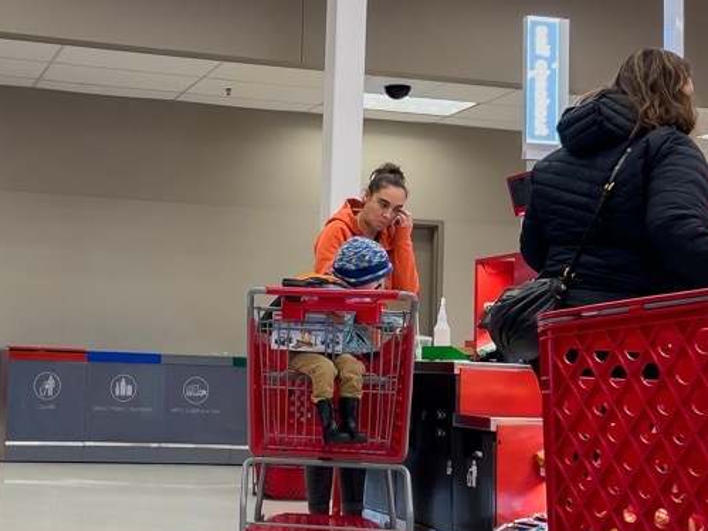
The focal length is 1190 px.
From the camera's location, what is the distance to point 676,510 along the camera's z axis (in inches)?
59.0

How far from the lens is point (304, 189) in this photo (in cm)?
1145

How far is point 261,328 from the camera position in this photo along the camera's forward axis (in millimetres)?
4227

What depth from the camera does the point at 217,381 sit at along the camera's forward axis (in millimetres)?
10283

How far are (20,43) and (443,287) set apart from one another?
4.93 m

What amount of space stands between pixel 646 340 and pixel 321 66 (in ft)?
21.6

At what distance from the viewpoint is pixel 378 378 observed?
422 cm

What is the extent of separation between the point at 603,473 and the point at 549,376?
0.15 meters

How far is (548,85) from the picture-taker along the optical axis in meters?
7.50

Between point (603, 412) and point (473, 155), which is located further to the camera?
point (473, 155)

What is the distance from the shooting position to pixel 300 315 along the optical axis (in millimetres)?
4138

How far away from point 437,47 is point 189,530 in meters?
4.01

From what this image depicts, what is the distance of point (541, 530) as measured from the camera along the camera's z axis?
4246mm

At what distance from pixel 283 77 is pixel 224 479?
3.29 metres

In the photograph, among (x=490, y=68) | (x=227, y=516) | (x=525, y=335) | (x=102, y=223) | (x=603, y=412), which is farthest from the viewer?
(x=102, y=223)

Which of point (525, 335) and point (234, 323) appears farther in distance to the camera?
point (234, 323)

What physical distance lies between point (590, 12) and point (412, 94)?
2.16 m

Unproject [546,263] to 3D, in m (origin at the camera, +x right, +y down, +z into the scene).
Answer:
(0.47, -0.01, 3.08)

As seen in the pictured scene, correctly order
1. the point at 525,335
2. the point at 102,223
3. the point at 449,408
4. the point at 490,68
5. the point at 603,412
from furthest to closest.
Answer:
the point at 102,223 → the point at 490,68 → the point at 449,408 → the point at 525,335 → the point at 603,412

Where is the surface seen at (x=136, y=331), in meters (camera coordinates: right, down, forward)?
(-1.98, 0.60, 10.76)

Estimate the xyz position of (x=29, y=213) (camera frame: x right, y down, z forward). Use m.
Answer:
(-2.88, -0.46, 10.32)

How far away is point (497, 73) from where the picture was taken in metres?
8.43

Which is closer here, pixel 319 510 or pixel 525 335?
pixel 525 335
